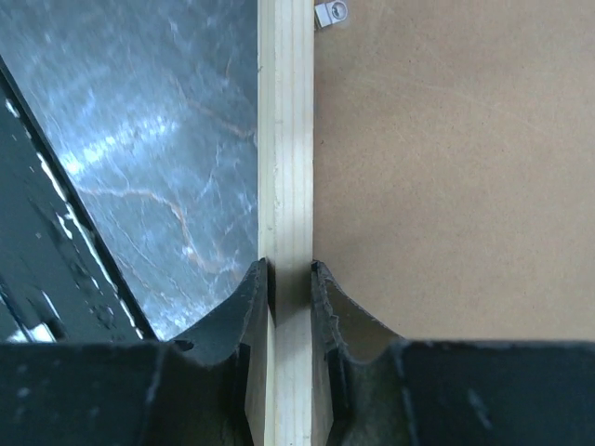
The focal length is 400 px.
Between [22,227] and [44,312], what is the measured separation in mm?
54

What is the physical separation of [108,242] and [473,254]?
23.4 centimetres

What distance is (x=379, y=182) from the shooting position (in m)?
0.252

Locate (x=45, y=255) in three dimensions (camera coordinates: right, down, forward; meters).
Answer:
(-0.152, 0.019, 0.240)

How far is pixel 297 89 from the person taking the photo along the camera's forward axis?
0.462 feet

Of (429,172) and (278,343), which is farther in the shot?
(429,172)

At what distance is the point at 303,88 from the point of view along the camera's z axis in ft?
0.465

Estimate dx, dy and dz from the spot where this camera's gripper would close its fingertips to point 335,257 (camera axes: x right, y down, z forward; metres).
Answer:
(0.026, 0.005, 0.104)

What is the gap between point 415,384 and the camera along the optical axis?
3.2 centimetres

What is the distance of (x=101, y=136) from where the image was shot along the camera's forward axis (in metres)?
0.238

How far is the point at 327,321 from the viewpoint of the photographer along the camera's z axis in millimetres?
90

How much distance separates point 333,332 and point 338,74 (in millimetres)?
192

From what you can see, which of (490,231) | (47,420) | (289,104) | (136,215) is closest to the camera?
(47,420)

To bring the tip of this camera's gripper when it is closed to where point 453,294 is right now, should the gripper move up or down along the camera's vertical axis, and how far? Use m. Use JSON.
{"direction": "down", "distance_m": 0.030}

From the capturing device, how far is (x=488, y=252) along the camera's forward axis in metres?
0.269

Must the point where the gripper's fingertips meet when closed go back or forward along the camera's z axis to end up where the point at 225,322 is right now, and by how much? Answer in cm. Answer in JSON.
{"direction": "back", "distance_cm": 6.3}

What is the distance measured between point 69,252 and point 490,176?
0.883ft

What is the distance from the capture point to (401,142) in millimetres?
251

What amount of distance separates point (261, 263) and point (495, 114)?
0.200 m

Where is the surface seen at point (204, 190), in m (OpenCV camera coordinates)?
(-0.057, -0.020, 0.247)

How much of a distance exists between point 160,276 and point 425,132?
18.8cm

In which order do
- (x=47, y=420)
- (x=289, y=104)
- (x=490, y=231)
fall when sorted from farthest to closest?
(x=490, y=231)
(x=289, y=104)
(x=47, y=420)

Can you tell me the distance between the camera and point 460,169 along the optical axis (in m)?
0.258

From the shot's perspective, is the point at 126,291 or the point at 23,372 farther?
the point at 126,291

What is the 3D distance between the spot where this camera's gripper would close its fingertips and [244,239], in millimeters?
108

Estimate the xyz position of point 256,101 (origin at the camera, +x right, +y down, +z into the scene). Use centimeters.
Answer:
(-2.5, -7.4, 24.5)
